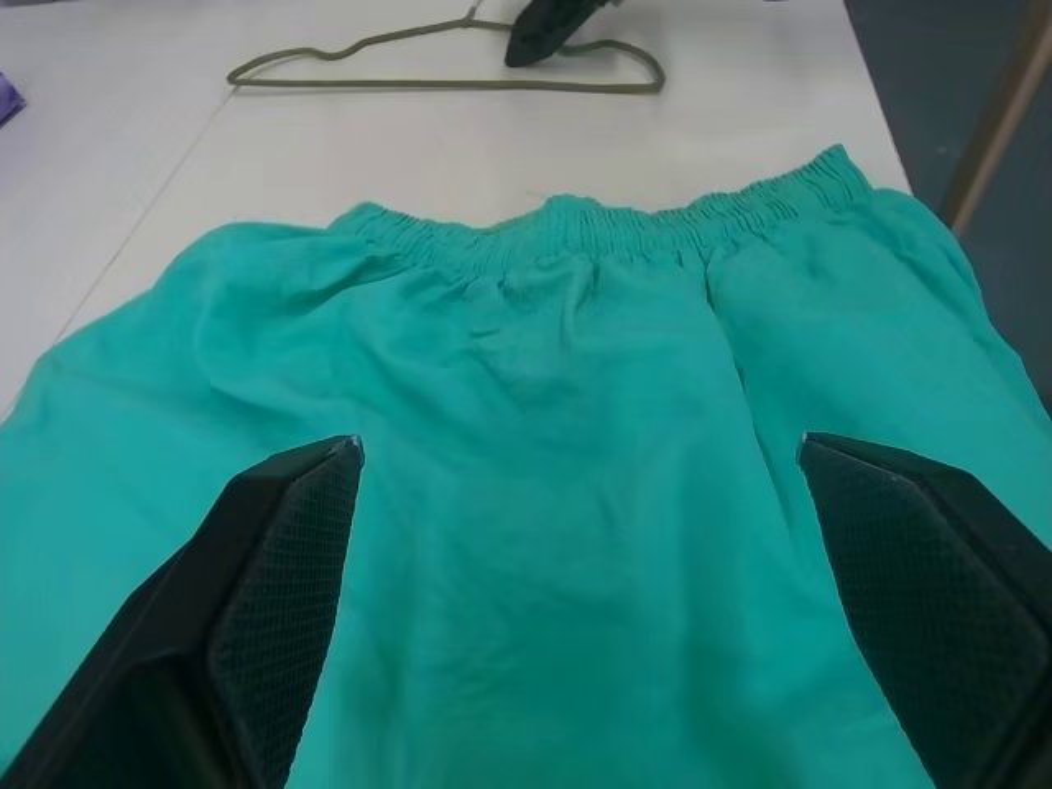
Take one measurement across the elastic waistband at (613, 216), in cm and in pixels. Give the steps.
Real size: about 18.7 cm
Edge pixels: (387, 244), (869, 185)
Size in the image = sqrt((869 - 387)^2 + (244 - 185)^2) = 486 px
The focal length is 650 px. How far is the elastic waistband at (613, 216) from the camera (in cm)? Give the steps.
Depth = focal length * real size / size in the image = 650 * 18.7 / 486 = 25.0 cm
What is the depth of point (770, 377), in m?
0.195
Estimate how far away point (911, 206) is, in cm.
23.2
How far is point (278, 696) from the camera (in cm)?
7.1
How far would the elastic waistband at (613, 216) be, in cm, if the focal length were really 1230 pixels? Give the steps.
Depth = focal length * real size / size in the image = 1230 * 18.7 / 486 = 47.3 cm
